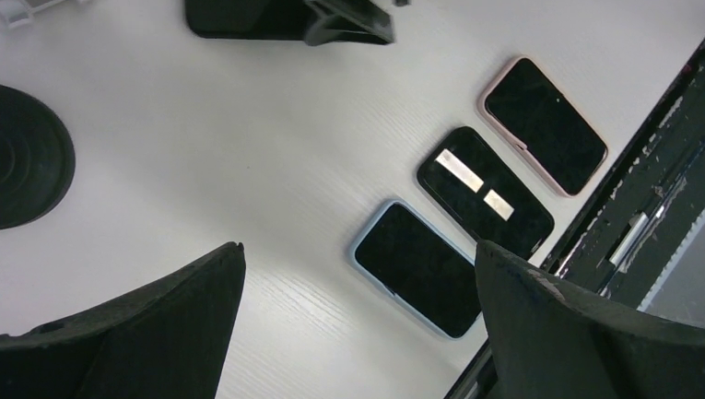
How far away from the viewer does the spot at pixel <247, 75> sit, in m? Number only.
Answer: 0.349
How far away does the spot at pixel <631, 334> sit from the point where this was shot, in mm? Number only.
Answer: 64
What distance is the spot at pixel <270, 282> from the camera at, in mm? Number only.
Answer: 365
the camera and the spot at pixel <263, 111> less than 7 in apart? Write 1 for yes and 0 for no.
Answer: 0
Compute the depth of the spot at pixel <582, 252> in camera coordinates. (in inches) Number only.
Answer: 16.9
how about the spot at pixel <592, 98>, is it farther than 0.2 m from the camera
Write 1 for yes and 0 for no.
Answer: 1
